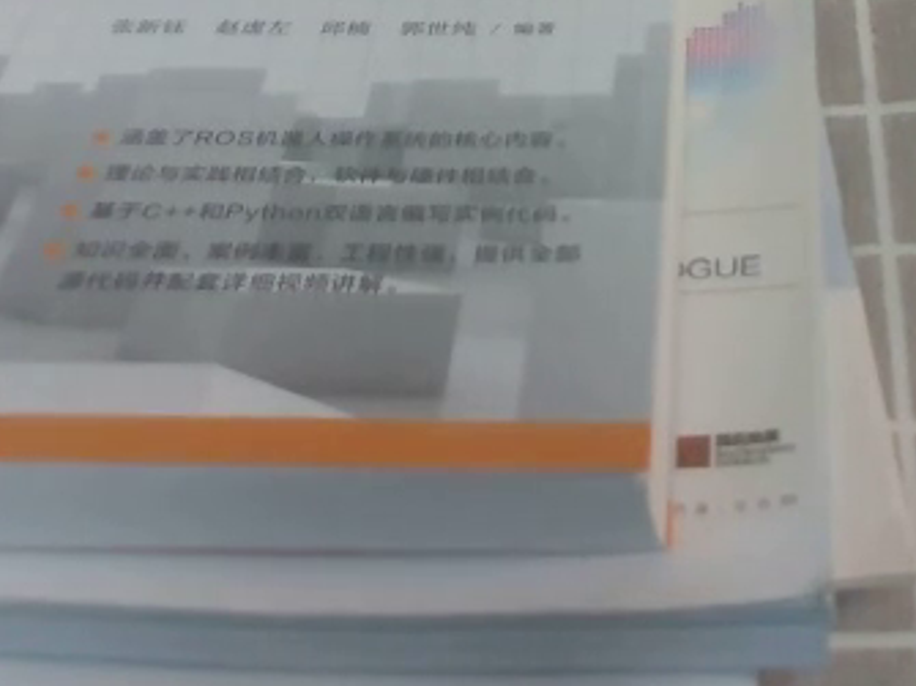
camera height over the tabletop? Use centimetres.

about 22 cm

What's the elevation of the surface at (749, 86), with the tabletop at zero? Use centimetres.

about 2 cm

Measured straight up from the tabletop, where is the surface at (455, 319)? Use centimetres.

about 4 cm

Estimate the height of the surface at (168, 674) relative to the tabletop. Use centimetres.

about 0 cm

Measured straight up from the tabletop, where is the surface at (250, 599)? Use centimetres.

about 2 cm

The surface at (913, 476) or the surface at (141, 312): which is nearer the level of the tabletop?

the surface at (913, 476)

